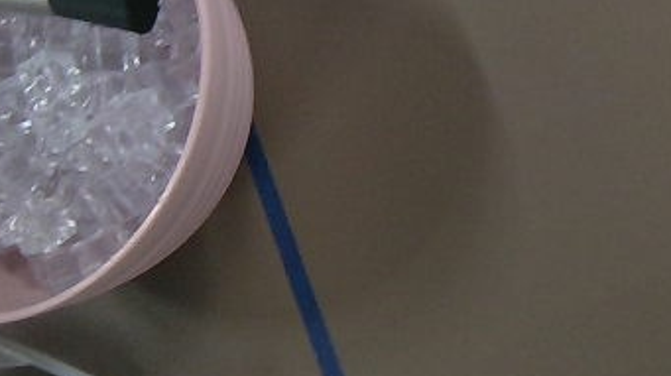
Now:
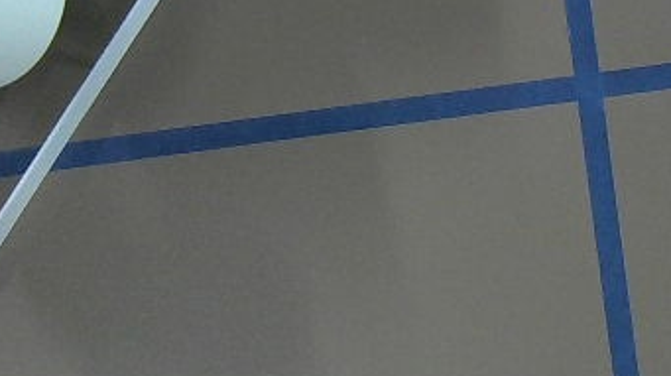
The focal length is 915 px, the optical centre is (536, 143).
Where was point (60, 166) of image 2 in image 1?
out of view
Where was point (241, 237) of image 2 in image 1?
out of view
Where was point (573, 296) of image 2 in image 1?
out of view
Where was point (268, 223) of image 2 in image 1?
out of view
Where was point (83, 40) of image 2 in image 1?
out of view
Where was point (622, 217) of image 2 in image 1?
out of view
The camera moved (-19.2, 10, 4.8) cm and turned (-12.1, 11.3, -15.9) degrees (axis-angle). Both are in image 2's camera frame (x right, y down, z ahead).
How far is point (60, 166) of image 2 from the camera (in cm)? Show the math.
Match in image 1: out of view, so can't triangulate
Depth ≈ 35.4 cm
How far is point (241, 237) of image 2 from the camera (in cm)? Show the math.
Match in image 1: out of view, so can't triangulate
Depth ≈ 35.5 cm
